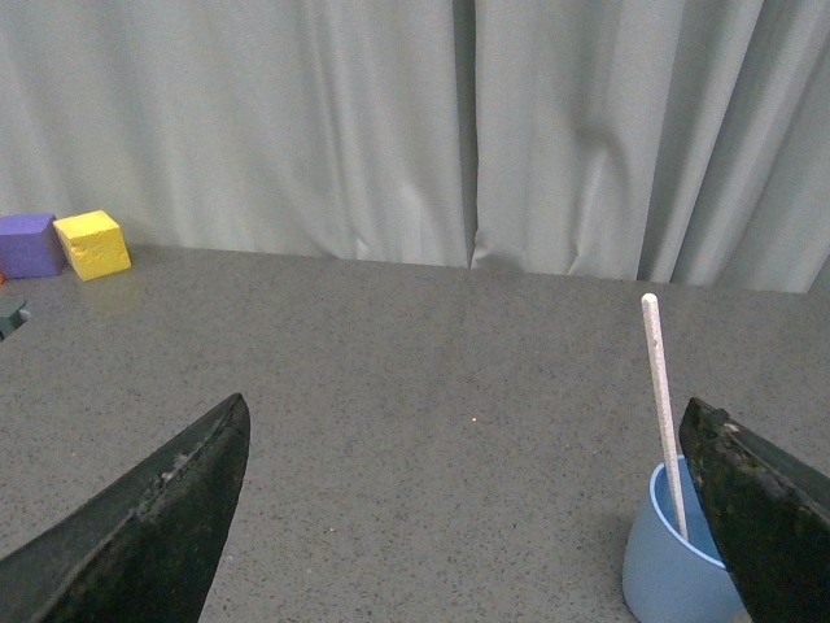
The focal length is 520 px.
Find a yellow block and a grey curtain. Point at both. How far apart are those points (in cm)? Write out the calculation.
Yellow block: at (95, 245), depth ≈ 62.9 cm
Grey curtain: at (391, 130), depth ≈ 61.8 cm
Offset across the image ≈ 38.7 cm
Depth offset = 62.9 - 61.8 = 1.1 cm
Total distance = √(offset across the image² + depth offset²) = √(38.7² + 1.1²) = 38.7 cm
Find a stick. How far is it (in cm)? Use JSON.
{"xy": [662, 404], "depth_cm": 27.4}
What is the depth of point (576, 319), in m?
0.628
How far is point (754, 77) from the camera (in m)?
0.585
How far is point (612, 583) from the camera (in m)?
0.342
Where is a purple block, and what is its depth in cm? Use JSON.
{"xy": [29, 245], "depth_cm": 61.6}
